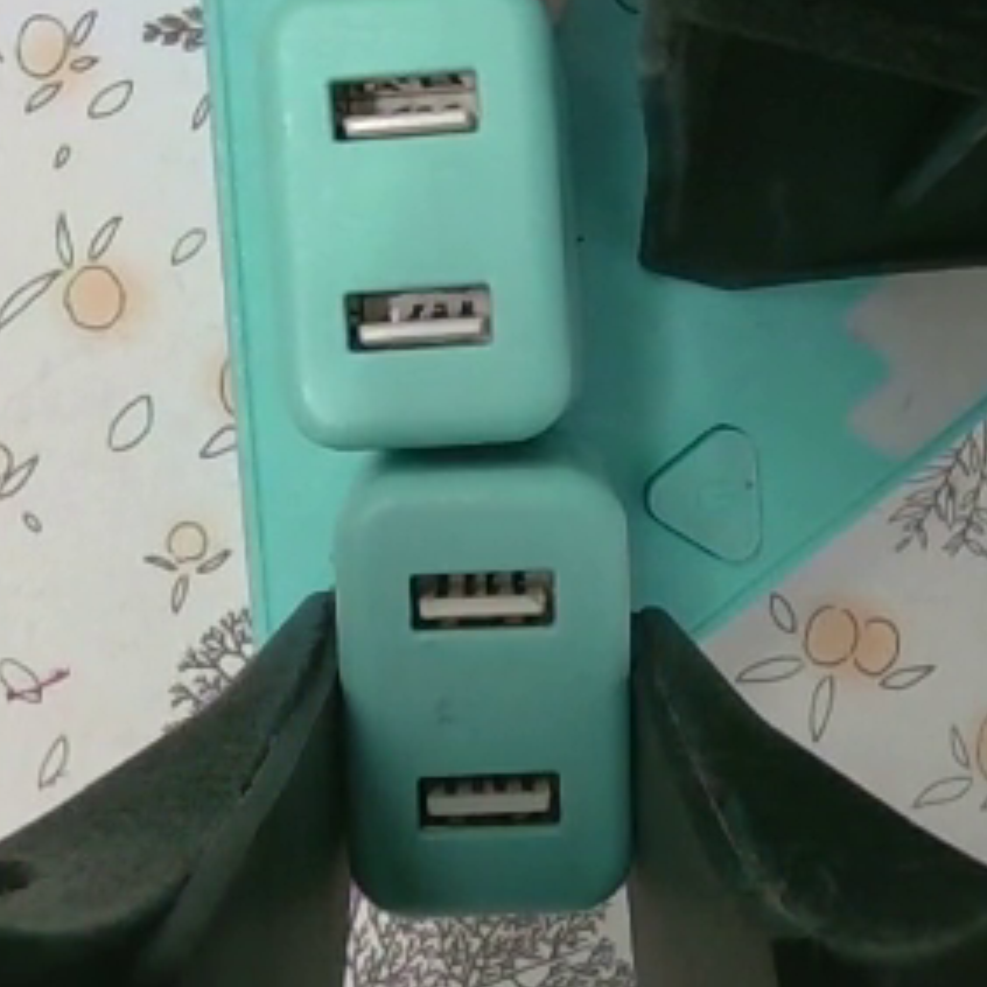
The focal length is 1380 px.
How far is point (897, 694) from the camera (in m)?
0.219
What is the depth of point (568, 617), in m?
0.121
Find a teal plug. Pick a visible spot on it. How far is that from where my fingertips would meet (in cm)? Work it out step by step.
Where the fingertips would meet: at (494, 634), depth ~ 14.9 cm
Teal plug: at (477, 558), depth ~ 12.1 cm
Forward = object depth - fingertip depth = 12.1 - 14.9 = -2.8 cm
Right of the fingertips ~ -0.1 cm
Down from the fingertips ~ -1.0 cm
Total distance = sqrt(forward**2 + right**2 + down**2) = sqrt((-2.8)**2 + (-0.1)**2 + (-1.0)**2) = 3.0 cm
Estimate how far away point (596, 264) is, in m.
0.161
